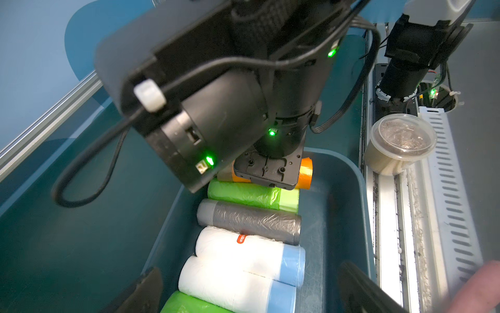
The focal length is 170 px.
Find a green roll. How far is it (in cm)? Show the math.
Position in the image: (247, 193)
Edges: (208, 188), (298, 201)
Span in pixels = √((298 - 208)² + (201 - 188)²) = 91 px
True span ≈ 14.1 cm
Depth = focal length · true span / span in pixels = 170 · 14.1 / 91 = 26.3 cm
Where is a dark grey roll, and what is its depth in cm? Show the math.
Position in the image: (275, 224)
Edges: (197, 209), (300, 230)
Span in pixels = √((300 - 197)² + (230 - 209)²) = 105 px
True span ≈ 15.2 cm
Depth = focal length · true span / span in pixels = 170 · 15.2 / 105 = 24.6 cm
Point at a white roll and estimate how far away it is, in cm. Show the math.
Position in the image: (262, 257)
Edges: (197, 240), (303, 268)
Span in pixels = √((303 - 197)² + (268 - 240)²) = 110 px
True span ≈ 14.3 cm
Depth = focal length · true span / span in pixels = 170 · 14.3 / 110 = 22.1 cm
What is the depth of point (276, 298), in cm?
19.6
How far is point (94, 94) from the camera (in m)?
0.52
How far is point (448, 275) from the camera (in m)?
0.22
